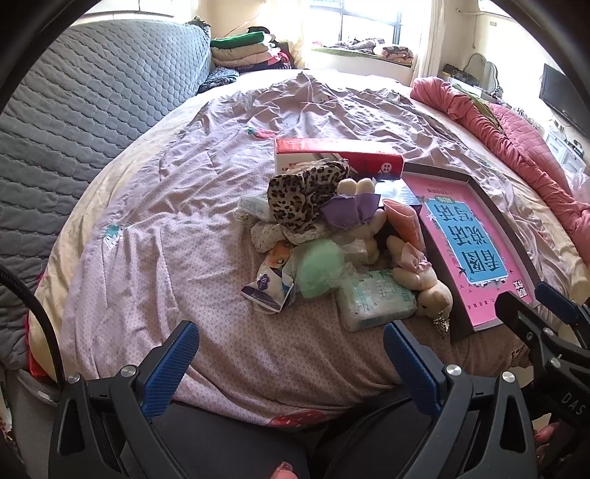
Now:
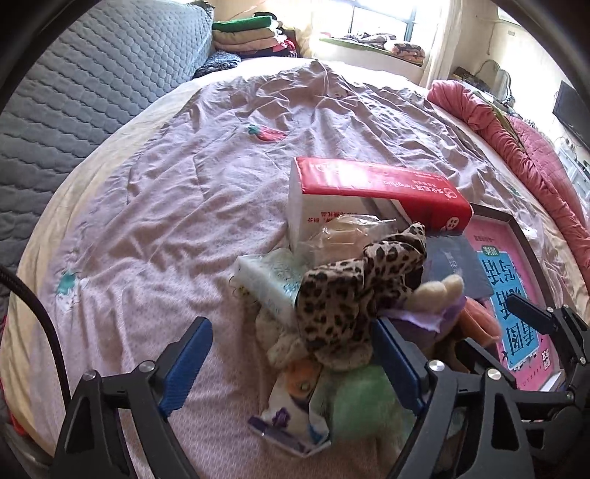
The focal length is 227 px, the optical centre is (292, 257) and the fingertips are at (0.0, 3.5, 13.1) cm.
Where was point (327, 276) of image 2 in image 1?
[281, 175]
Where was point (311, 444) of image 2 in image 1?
[283, 300]
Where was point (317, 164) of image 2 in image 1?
[288, 140]
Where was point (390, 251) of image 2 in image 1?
[320, 168]
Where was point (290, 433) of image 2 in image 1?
[269, 295]
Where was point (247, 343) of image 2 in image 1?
[245, 245]
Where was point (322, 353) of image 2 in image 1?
[288, 231]
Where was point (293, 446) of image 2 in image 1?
[271, 304]
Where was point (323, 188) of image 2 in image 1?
[289, 150]
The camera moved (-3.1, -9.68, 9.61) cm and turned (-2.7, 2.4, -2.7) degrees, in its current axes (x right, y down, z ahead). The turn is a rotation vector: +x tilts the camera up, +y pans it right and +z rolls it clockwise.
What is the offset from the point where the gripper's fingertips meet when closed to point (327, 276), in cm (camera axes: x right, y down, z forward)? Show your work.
Match in image 1: (281, 175)
Lens distortion: small
With the camera's turn undone = (281, 175) rotated by (2.7, -2.4, 2.7) degrees = (275, 162)
Disparity in y = 162 - 276 = -114 px
Pixels from centre = 162 - 257 = -95 px
Depth = (focal length × move down - pixels from centre × move ahead) / disparity = (227 × (-9.68) - (-95) × 9.61) / (-114) = (-2197.36 - (-912.95)) / (-114) = -1284.41 / (-114) = 11.3 cm
Right of the camera = (x - centre x) × depth / focal length = (327 - 292) × 11.3 / 227 = 1.7 cm
Down from the camera = (y - centre y) × depth / focal length = (276 - 257) × 11.3 / 227 = 0.9 cm
From the fingertips = (right, down, depth) - fingertips = (1.7, 0.9, 11.3) - (0.0, 3.5, 13.1) = (1.7, -2.6, -1.8) cm
Would closing now pinch that exact spot? no
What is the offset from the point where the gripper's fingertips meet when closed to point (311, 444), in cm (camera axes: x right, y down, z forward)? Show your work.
Match in image 1: (283, 300)
Lens distortion: too large to triangulate
Depth ≈ 11.4 cm
Right of the camera ≈ 1.3 cm
Down from the camera ≈ 12.7 cm
From the fingertips = (right, down, depth) - fingertips = (1.3, 12.7, 11.4) - (0.0, 3.5, 13.1) = (1.3, 9.2, -1.7) cm
Would closing now pinch that exact spot? no
